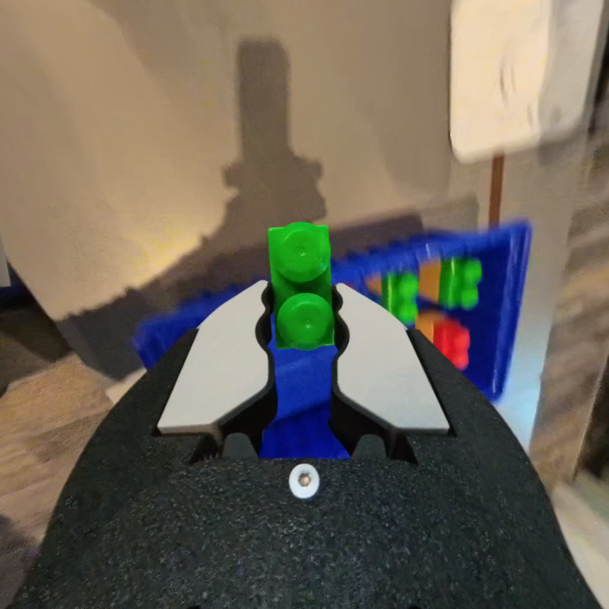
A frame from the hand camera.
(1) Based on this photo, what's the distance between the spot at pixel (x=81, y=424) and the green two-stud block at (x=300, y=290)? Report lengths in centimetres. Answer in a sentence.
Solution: The distance is about 145.9 centimetres.
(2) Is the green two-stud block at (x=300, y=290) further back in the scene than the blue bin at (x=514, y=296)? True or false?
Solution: False
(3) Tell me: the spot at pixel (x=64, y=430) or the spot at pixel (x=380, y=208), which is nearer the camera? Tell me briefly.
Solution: Going with the spot at pixel (x=380, y=208).
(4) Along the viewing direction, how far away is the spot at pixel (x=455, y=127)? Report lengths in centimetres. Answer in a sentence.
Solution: It's about 32.3 centimetres away.
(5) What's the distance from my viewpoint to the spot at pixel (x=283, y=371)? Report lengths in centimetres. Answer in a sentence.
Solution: The camera is 37.7 centimetres from the spot at pixel (x=283, y=371).
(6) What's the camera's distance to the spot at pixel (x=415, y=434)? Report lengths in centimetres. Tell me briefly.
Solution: 6.0 centimetres.
